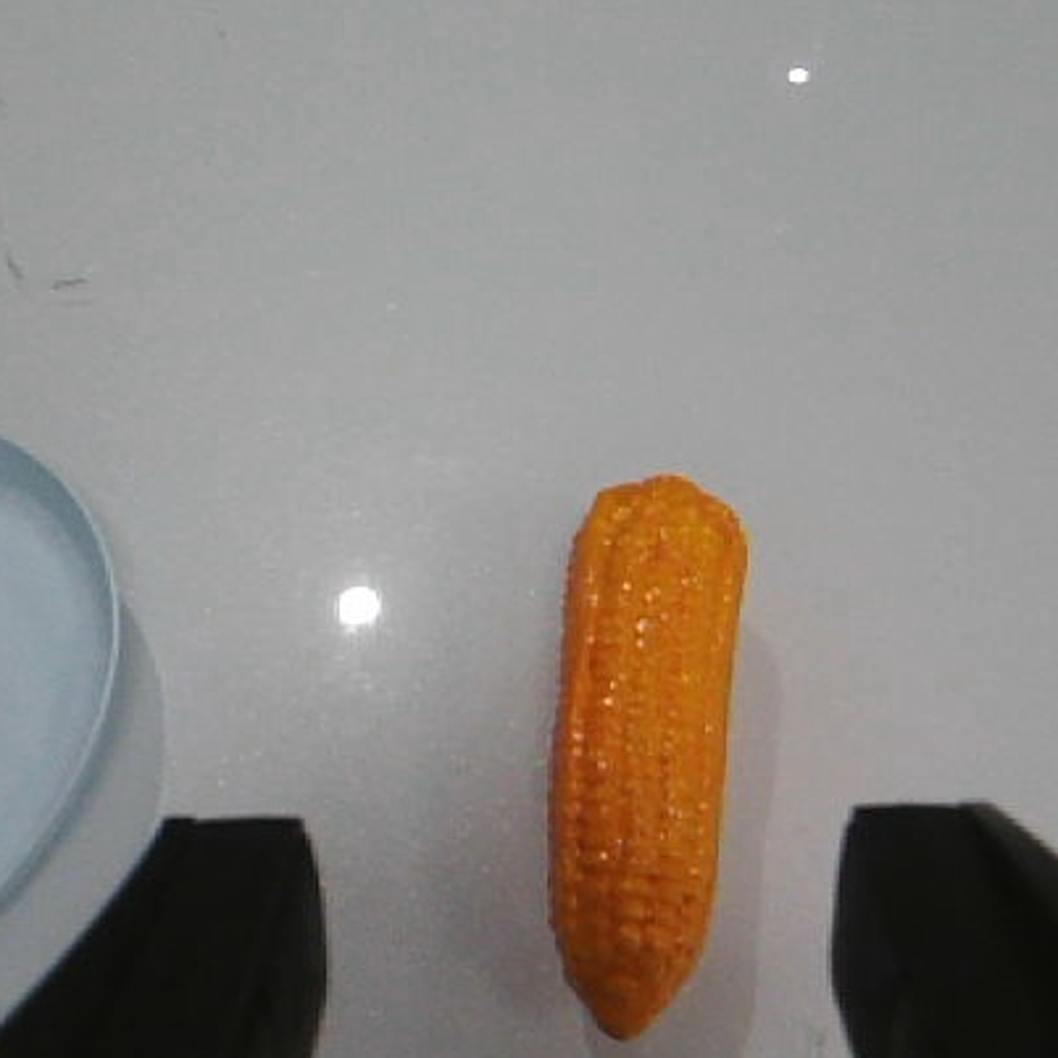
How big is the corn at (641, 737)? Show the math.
Real size ≈ 13.5 cm
Edges: (613, 1035), (666, 476)
Size in pixels = √((666 - 613)² + (1035 - 476)²) = 562 px
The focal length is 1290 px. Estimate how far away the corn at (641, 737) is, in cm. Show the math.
Distance from the camera = focal length × real size / size in pixels = 1290 × 13.5 / 562 = 31.0 cm
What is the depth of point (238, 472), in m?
0.389
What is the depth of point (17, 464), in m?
0.377
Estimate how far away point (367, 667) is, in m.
0.353
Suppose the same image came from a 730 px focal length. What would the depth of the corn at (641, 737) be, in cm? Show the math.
Distance from the camera = focal length × real size / size in pixels = 730 × 13.5 / 562 = 17.5 cm
